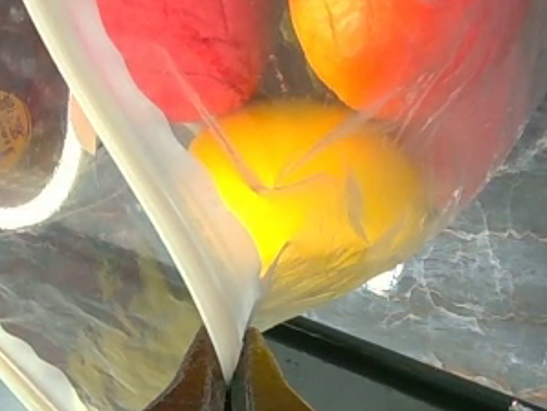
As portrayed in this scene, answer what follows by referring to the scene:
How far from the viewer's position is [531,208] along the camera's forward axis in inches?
12.24

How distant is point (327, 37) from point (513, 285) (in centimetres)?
19.2

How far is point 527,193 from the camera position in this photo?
0.31 meters

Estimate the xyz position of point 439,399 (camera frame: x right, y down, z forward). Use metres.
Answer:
(0.083, 0.097, 0.358)

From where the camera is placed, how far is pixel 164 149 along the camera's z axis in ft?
0.35

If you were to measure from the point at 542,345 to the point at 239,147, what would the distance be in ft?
0.66

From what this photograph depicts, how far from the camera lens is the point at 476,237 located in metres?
0.33

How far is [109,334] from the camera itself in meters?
0.17

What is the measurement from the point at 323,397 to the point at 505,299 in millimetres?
119

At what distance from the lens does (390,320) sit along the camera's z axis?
36.0 cm

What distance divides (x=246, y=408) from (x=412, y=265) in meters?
0.26

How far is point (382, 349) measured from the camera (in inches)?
14.58

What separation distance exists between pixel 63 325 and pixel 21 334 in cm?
1.0

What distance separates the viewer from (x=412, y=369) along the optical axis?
36.4 centimetres

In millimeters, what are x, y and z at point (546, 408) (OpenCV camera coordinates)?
(125, 93, 329)

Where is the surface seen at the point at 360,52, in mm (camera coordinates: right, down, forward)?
(20, -36, 172)

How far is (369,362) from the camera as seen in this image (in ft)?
1.24
